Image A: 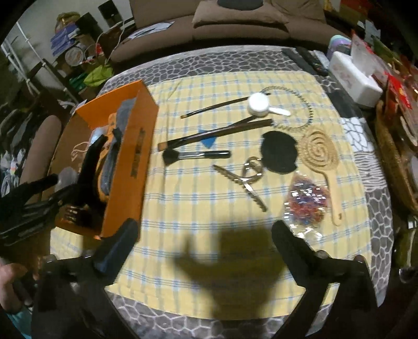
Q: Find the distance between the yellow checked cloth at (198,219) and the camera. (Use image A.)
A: 24.0 cm
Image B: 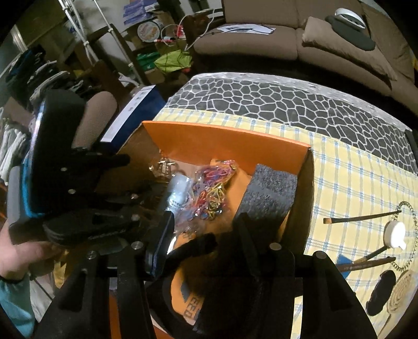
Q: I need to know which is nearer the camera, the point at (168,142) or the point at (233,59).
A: The point at (168,142)
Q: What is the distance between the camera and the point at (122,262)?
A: 6.1 cm
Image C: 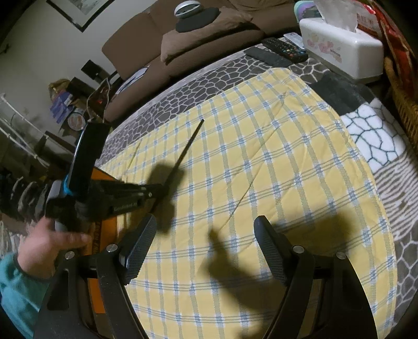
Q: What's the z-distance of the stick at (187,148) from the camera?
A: 27.6 cm
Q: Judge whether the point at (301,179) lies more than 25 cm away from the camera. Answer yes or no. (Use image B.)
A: No
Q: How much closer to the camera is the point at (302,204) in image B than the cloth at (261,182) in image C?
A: 5.0 cm
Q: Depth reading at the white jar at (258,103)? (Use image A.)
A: 27.5 cm
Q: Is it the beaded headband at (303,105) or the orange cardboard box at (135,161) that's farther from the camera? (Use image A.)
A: The beaded headband
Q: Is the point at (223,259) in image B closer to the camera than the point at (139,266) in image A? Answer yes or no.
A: Yes
